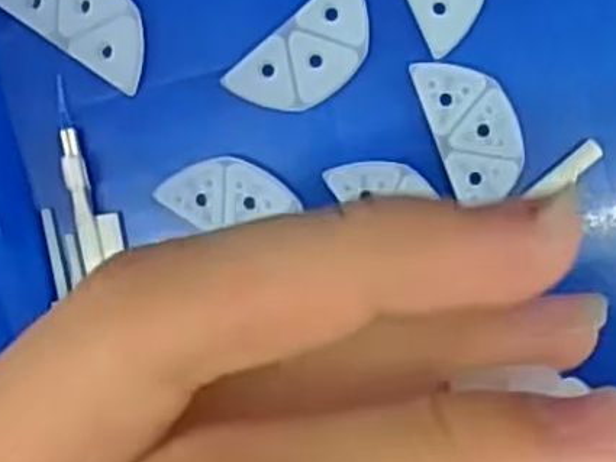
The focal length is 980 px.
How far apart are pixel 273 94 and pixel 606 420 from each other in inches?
5.56

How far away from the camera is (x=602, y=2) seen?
23.6cm

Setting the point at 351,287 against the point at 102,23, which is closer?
the point at 351,287

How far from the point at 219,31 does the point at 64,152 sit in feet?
0.155

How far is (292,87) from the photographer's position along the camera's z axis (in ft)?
0.758

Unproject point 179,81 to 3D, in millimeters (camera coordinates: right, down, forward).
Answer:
(-31, -36, 237)

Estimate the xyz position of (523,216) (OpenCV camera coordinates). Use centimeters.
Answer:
(2.5, -0.2, 11.3)

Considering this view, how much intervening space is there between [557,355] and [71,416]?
71 millimetres

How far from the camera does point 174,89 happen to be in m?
0.237

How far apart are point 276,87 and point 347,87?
0.055 feet

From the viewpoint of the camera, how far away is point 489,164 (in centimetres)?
22.8

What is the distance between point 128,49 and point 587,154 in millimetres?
113

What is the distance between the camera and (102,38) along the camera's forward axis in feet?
0.767

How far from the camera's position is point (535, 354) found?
0.145 metres

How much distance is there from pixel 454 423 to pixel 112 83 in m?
0.154

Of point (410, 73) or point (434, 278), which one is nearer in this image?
point (434, 278)

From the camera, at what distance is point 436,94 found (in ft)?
0.748

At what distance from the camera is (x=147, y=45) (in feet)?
0.784

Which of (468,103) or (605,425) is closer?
(605,425)

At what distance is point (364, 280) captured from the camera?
0.367 feet

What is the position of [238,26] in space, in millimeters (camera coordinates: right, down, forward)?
(-17, -50, 238)
